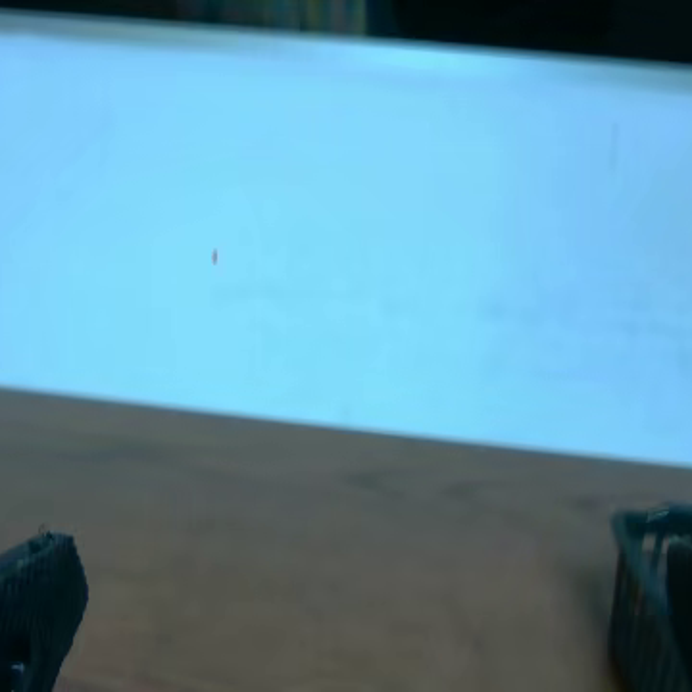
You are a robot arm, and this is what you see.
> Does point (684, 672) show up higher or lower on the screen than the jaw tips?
Point (684, 672) is lower in the 2D image.
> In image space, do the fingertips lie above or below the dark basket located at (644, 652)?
In the picture, the fingertips are above the dark basket located at (644, 652).
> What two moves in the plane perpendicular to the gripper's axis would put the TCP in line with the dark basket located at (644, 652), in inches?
The gripper should go 6.0 inches right and 8.8 inches down.
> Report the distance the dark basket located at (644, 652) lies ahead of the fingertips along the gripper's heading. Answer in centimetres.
Roughly 15.7 centimetres.
